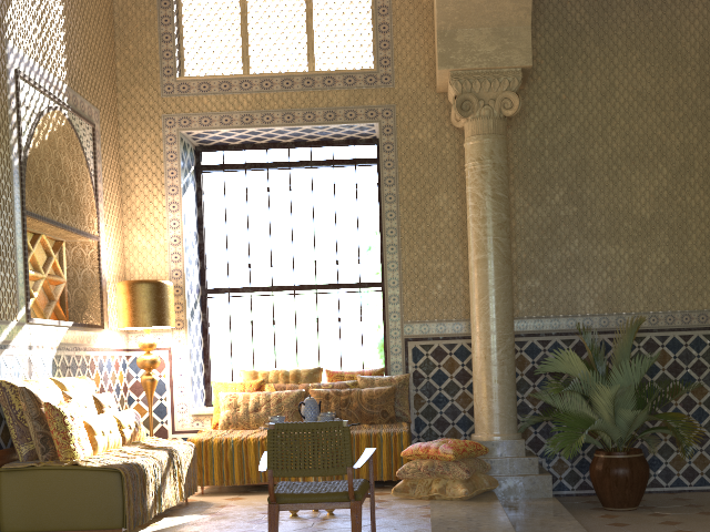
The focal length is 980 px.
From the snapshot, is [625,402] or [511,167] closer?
[625,402]

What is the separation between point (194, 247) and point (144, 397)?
7.71 ft

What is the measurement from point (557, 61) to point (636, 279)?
10.6ft

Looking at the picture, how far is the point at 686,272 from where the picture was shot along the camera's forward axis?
13.6 m

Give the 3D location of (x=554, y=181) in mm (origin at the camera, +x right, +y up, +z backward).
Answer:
(2785, 1177, -13838)

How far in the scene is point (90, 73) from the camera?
43.6 ft

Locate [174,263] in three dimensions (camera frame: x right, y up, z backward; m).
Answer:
(-2.54, 0.02, -14.09)

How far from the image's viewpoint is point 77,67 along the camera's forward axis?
12790mm

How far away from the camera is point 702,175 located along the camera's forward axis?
13701mm

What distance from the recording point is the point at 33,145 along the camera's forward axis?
1114 cm

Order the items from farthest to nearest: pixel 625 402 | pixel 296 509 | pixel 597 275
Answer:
pixel 597 275 → pixel 625 402 → pixel 296 509

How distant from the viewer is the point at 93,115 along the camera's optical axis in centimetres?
1327

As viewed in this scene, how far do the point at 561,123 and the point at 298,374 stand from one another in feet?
16.6

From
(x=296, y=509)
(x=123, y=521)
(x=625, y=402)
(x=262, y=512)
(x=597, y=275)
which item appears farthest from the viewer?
(x=597, y=275)

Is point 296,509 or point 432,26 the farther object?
point 432,26

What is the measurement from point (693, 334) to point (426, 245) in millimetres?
3936

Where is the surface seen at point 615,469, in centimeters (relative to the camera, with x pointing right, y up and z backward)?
(322, -251, -1185)

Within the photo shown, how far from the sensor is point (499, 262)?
42.2 ft

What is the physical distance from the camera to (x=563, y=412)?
1274 centimetres

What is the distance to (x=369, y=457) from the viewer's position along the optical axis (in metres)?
7.73

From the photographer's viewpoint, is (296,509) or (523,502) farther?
(523,502)

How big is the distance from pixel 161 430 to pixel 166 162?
3785mm

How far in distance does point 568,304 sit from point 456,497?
386 centimetres
